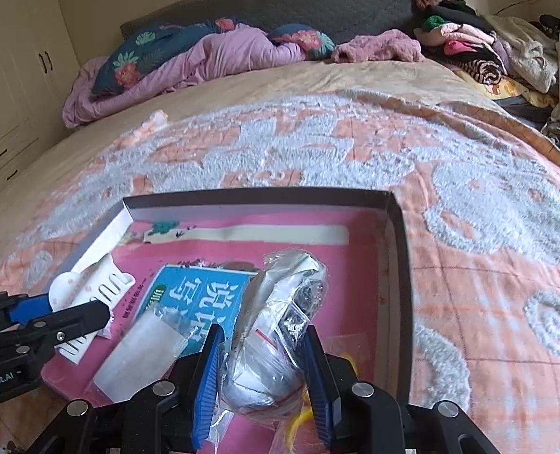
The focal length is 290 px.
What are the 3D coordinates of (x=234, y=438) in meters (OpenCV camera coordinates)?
(-0.025, 0.120, 0.133)

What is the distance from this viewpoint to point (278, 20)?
150.8 cm

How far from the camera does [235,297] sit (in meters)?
0.215

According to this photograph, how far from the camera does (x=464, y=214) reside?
0.836ft

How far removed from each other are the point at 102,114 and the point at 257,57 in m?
0.846

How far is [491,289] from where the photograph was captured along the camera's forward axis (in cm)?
17.9

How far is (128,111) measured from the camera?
3.866 ft

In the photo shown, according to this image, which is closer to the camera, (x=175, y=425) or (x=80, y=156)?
(x=175, y=425)

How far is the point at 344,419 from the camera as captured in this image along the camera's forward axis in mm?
63

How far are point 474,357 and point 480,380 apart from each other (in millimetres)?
17

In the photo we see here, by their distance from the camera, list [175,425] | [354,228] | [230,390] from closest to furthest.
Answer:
[175,425], [230,390], [354,228]

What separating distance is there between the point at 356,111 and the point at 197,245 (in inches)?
17.08

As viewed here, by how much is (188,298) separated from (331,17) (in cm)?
188.1

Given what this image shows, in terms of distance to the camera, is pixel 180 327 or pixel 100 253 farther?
pixel 100 253

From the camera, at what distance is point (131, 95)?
1243 millimetres

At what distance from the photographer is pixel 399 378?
0.125 metres

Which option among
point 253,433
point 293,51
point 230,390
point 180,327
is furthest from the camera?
point 293,51

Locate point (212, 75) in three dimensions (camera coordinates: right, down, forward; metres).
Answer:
(-0.312, -0.748, 1.254)

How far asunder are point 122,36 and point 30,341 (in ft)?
8.874

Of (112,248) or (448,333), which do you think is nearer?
(448,333)

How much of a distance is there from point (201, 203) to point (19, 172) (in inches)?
93.05

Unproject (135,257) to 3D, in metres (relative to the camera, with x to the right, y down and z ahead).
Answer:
(-0.151, 0.029, 0.278)

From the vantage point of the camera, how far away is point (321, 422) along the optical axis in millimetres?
66
